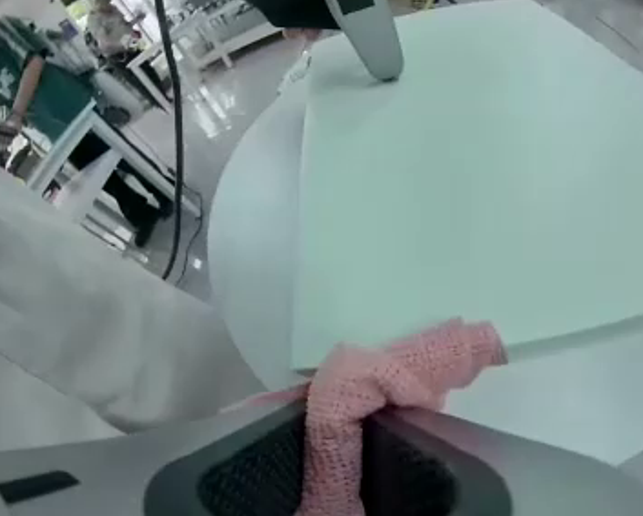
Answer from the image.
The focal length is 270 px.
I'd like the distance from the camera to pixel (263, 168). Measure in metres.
0.275

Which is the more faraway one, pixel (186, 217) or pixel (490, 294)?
pixel (186, 217)

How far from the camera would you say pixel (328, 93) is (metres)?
0.203

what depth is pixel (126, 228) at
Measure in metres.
1.680

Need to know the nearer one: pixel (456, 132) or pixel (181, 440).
pixel (181, 440)

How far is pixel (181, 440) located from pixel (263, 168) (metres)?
0.256

